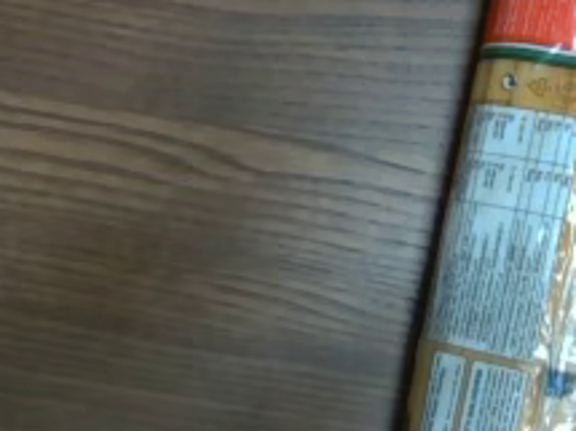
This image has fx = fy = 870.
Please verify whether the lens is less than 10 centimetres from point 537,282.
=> no
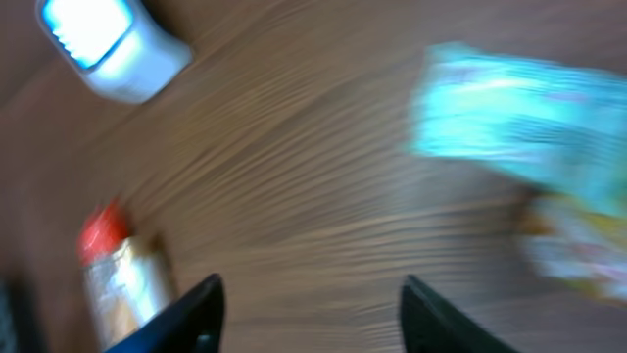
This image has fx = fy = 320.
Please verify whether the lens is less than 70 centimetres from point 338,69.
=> yes
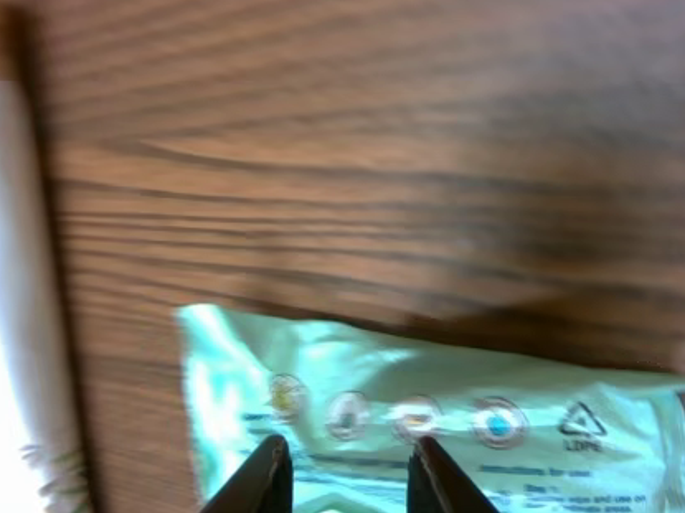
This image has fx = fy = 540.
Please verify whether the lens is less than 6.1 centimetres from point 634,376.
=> no
